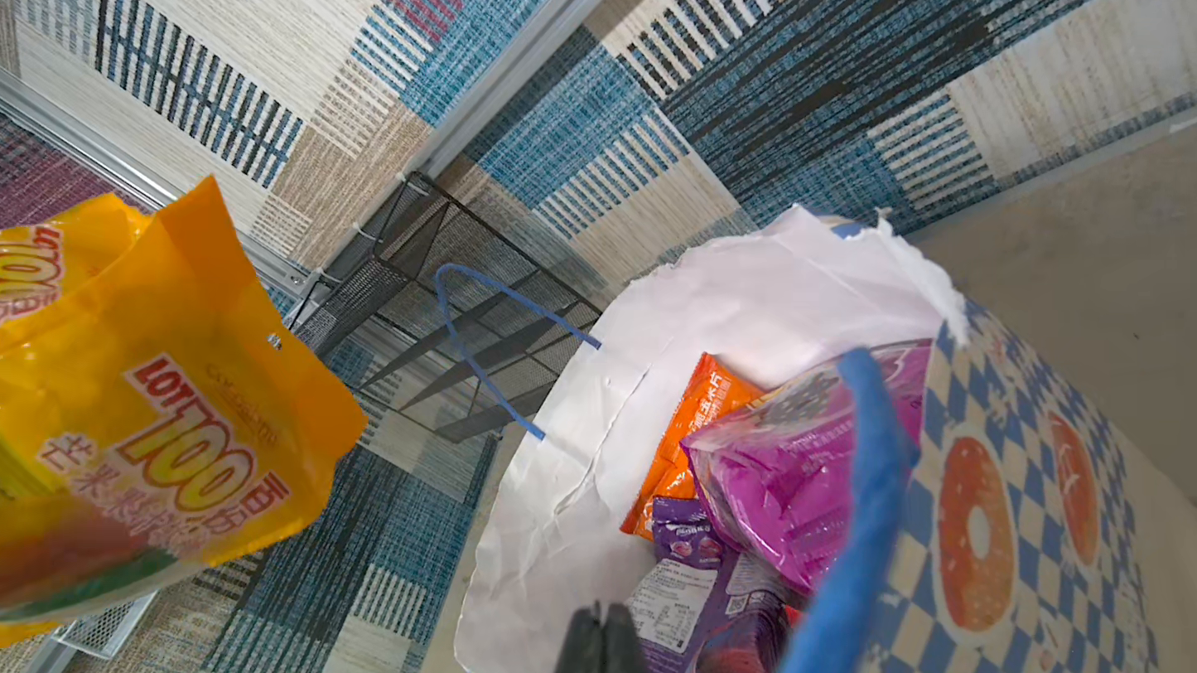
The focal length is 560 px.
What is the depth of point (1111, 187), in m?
0.441
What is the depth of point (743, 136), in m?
0.568
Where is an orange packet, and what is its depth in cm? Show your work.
Location: (699, 418)
Edge pixels: (628, 533), (733, 374)
Size in the image = √((733 − 628)² + (533 − 374)²) = 191 px
Actual size ≈ 11.6 cm
Distance from the camera = focal length × actual size ÷ size in the image = 560 × 11.6 ÷ 191 = 34.0 cm
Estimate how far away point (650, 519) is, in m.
0.354
